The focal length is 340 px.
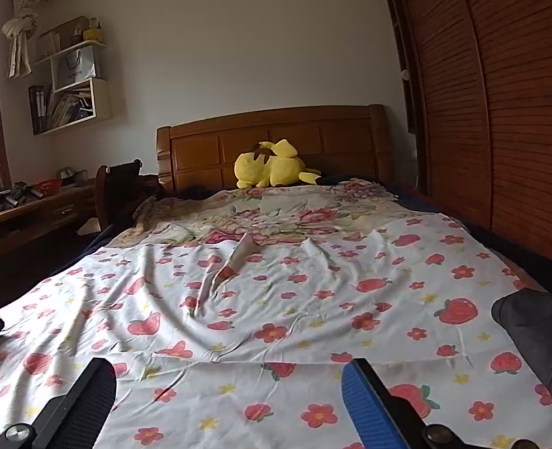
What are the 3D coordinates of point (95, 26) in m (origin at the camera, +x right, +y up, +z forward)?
(-1.114, 1.376, 1.776)

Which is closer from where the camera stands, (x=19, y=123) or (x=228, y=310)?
(x=228, y=310)

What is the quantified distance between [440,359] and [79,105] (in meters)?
2.27

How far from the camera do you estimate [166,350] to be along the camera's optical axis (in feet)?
1.69

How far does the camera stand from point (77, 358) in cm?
47.6

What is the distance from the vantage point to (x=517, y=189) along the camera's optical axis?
0.82m

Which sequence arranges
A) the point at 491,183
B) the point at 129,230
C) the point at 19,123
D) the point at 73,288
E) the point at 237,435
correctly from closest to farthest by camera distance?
the point at 237,435 → the point at 73,288 → the point at 491,183 → the point at 129,230 → the point at 19,123

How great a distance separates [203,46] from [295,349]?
1977 millimetres

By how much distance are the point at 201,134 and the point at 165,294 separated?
144.3 centimetres

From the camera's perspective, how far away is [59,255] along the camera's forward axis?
1.49 metres

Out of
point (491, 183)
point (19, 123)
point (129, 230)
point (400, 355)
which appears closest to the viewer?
point (400, 355)

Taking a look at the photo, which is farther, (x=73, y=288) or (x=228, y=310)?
(x=73, y=288)

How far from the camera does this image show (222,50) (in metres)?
1.92

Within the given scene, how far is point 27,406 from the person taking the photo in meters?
0.34

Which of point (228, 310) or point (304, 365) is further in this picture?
point (228, 310)

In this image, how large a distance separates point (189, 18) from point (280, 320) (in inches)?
79.53

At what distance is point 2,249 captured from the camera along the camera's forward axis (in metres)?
1.14

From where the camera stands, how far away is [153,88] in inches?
77.77

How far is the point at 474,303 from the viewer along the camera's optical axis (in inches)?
20.42

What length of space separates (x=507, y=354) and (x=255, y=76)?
1960mm

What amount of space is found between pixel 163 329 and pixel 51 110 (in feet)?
6.65

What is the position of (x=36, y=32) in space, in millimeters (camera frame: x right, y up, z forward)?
(-1590, 1452, 1711)

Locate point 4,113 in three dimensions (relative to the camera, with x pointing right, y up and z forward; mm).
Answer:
(-1613, 770, 1554)
